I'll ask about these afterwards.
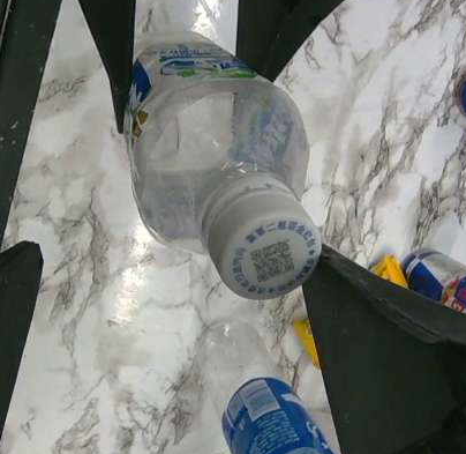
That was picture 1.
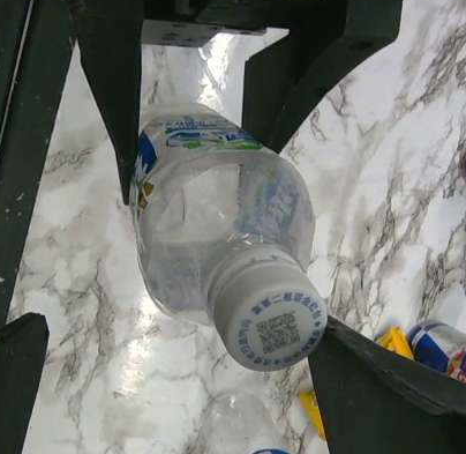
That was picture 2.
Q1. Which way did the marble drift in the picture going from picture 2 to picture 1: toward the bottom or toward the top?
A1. toward the top

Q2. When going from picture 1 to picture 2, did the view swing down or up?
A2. up

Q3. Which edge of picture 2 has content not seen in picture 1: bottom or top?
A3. top

